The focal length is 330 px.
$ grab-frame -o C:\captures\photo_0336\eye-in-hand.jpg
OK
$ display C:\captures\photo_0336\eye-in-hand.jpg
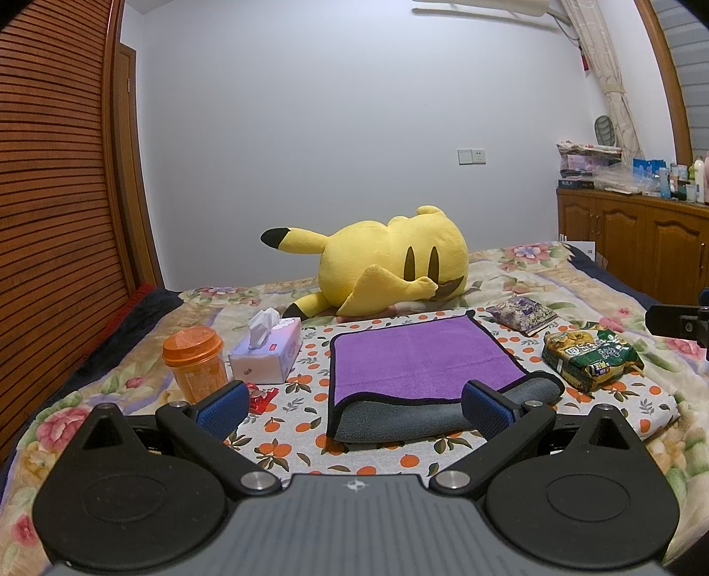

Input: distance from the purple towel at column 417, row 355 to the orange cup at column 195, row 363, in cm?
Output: 35.5
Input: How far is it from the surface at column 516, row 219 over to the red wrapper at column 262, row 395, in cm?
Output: 189.7
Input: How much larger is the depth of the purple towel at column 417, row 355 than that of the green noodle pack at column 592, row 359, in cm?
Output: 17.0
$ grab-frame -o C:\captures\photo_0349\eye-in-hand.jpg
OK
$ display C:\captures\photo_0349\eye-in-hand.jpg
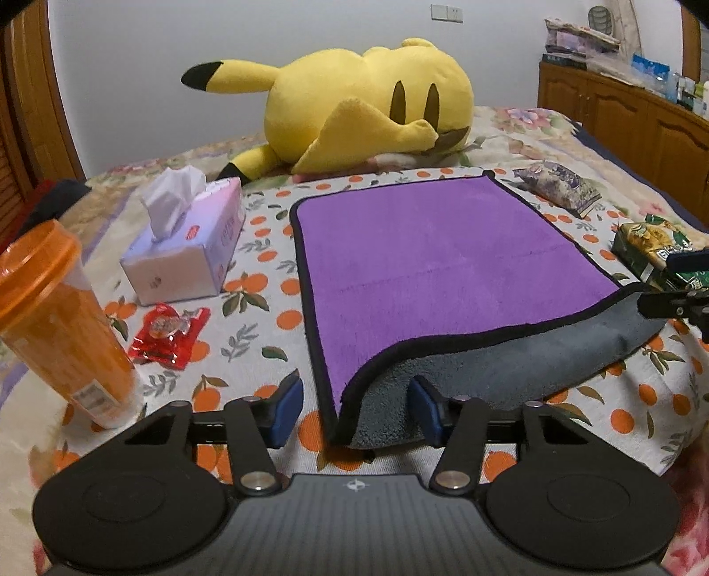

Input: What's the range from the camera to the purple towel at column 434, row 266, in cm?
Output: 28.7
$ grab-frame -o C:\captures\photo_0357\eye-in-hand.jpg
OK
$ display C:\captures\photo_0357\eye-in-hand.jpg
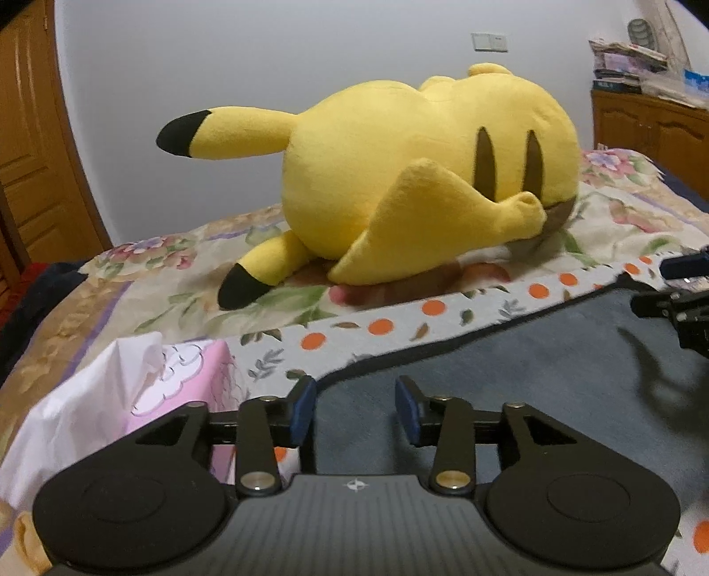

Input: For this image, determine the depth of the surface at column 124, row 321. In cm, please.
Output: 38.3
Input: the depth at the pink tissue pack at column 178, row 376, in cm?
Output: 17.1
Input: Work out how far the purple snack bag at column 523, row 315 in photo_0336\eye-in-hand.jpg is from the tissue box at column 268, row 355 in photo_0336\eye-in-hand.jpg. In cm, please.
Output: 47.6
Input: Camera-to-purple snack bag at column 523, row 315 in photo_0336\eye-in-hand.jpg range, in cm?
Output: 58.9
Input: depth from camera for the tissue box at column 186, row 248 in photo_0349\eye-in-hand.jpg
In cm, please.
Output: 24.6
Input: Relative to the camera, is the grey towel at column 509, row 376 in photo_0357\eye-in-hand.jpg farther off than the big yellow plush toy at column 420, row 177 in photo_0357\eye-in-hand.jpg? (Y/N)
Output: N
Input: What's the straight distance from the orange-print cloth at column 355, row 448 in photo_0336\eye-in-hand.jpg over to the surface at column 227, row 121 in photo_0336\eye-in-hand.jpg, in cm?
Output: 190.3
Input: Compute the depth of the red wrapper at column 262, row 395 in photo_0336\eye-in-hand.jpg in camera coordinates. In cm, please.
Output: 47.2
